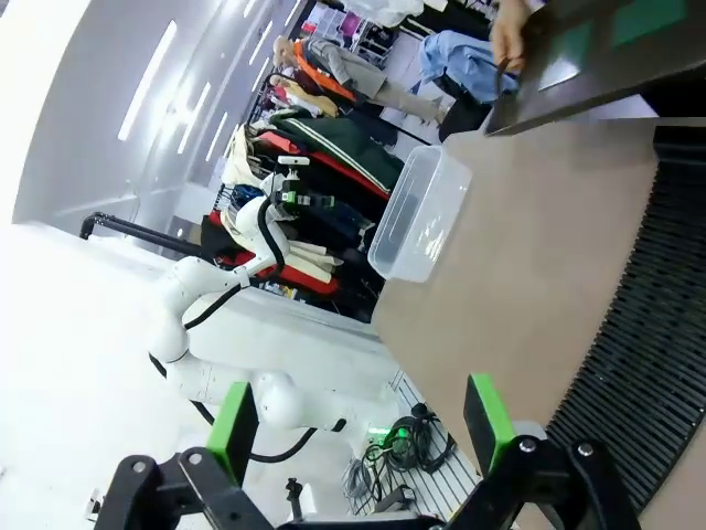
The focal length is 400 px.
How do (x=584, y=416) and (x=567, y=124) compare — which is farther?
(x=567, y=124)

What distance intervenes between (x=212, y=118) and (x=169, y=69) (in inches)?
127.65

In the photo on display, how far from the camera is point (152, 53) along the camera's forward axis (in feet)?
8.54

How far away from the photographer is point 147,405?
1965 mm

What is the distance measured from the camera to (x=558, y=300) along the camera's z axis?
524 mm

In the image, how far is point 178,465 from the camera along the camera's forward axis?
102mm

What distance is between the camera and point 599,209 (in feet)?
1.62

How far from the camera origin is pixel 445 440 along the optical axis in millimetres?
866

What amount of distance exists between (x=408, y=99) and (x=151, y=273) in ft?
7.64

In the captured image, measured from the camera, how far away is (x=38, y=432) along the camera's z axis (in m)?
1.84

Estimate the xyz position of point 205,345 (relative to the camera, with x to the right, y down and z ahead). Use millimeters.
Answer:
(-778, 374, 1970)

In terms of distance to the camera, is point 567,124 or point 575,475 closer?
point 575,475

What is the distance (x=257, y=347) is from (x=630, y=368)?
188.1 centimetres

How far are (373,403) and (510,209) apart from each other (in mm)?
653

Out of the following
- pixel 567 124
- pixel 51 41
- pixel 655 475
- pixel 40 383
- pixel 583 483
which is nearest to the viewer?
pixel 583 483

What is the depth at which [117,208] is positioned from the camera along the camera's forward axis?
334.5 cm

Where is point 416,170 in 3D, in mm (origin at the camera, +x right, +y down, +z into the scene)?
(158, -260, 971)

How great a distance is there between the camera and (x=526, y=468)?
3.79 inches

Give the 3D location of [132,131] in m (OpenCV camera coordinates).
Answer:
(-1.980, -1.270, 3.025)

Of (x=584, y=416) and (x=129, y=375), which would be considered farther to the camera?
(x=129, y=375)

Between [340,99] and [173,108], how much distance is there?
1.99 metres

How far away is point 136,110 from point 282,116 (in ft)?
6.10

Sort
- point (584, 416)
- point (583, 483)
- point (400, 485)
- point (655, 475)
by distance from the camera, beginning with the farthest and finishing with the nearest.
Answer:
point (400, 485)
point (584, 416)
point (655, 475)
point (583, 483)
